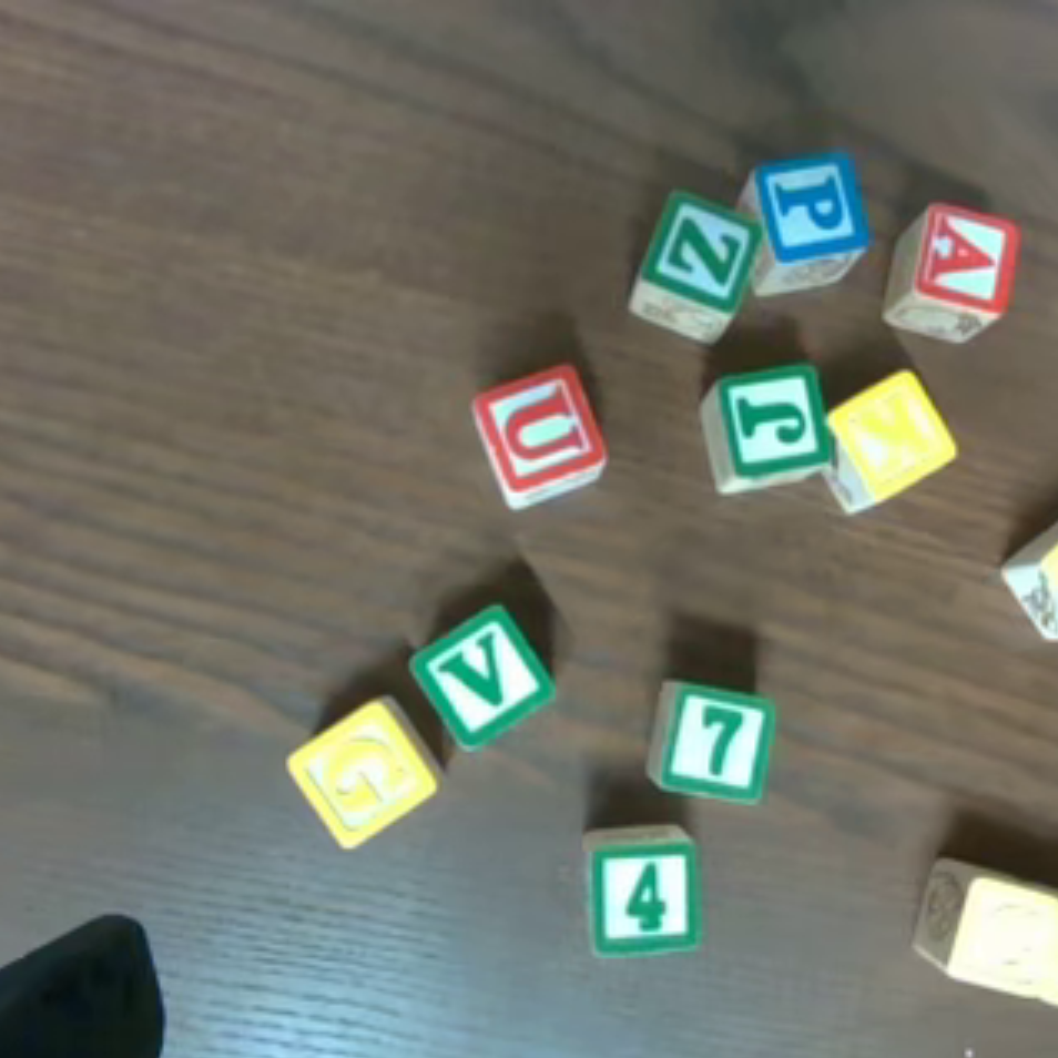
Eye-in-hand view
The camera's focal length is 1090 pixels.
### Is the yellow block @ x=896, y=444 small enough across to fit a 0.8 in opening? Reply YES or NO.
NO

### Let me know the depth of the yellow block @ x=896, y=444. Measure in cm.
about 31.8 cm

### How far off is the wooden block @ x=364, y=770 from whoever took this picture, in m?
about 0.293 m

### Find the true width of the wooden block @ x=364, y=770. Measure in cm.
about 3.4 cm

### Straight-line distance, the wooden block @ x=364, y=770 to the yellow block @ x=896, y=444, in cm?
about 17.7 cm

